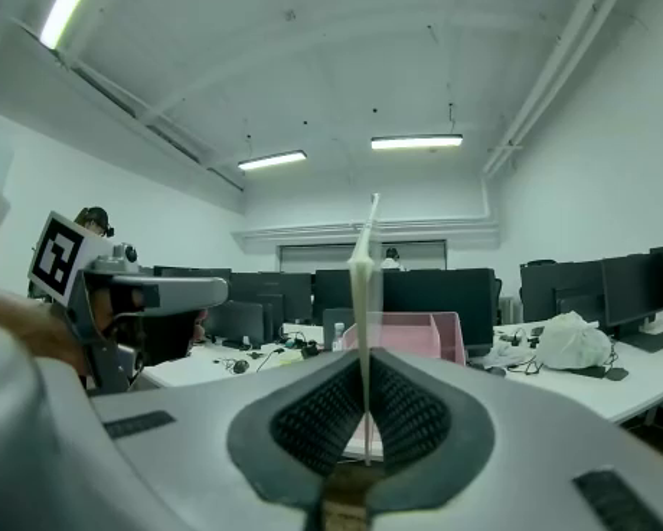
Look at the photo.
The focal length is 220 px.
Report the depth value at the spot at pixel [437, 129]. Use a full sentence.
The spot at pixel [437, 129] is at a depth of 8.6 feet.

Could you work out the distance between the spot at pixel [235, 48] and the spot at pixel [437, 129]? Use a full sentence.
The Euclidean distance from the spot at pixel [235, 48] to the spot at pixel [437, 129] measures 9.4 feet.

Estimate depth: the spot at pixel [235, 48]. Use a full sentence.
The range from the camera to the spot at pixel [235, 48] is 5.2 feet.

